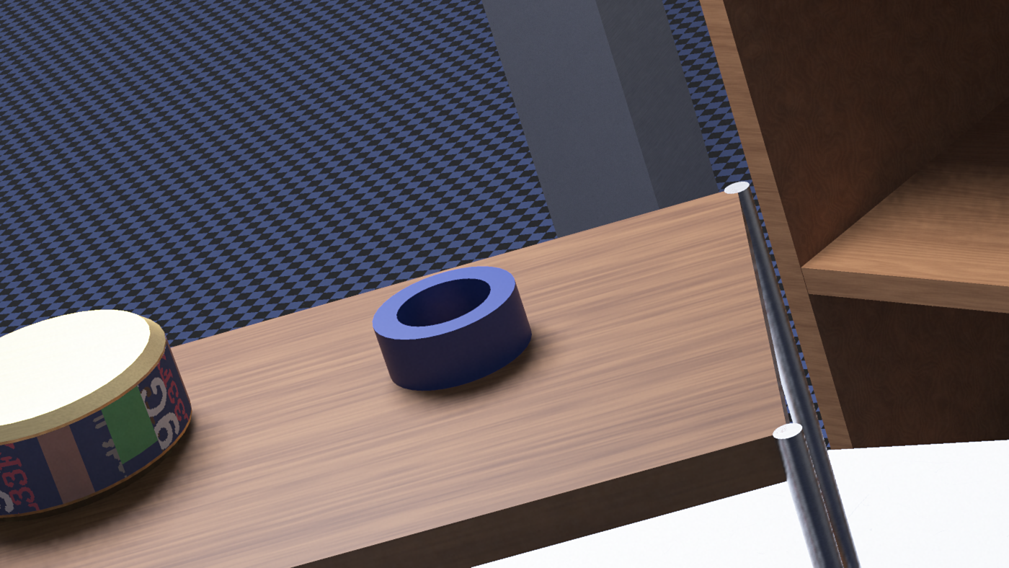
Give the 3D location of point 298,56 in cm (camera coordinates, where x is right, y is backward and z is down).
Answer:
(-30.5, -513.3, -33.6)

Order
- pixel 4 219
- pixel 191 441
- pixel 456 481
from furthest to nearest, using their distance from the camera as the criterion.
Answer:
pixel 4 219
pixel 191 441
pixel 456 481

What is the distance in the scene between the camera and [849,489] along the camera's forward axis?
4.888ft

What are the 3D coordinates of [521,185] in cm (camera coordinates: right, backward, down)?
(2.2, -442.5, -12.5)

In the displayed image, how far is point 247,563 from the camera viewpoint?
1044mm

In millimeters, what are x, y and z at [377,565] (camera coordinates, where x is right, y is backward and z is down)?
(-38, -1033, 84)

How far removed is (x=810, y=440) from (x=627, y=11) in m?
2.554

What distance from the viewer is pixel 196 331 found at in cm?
430.9

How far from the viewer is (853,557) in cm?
124.4

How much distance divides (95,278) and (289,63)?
2.198ft

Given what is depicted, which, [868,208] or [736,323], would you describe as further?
[868,208]

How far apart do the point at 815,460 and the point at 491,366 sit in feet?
0.544

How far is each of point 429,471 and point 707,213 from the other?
0.547 ft

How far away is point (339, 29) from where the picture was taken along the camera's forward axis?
5189mm

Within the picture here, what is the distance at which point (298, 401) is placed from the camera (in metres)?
1.138

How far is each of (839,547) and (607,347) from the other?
178mm

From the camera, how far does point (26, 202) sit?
4.912 metres

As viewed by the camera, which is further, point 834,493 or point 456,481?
point 834,493

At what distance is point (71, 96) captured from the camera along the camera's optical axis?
527.5 cm

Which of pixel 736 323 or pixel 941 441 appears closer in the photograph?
pixel 736 323

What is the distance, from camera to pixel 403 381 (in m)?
1.120

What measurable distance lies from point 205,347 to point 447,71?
3.697m

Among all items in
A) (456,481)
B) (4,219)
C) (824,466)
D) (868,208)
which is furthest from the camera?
(4,219)
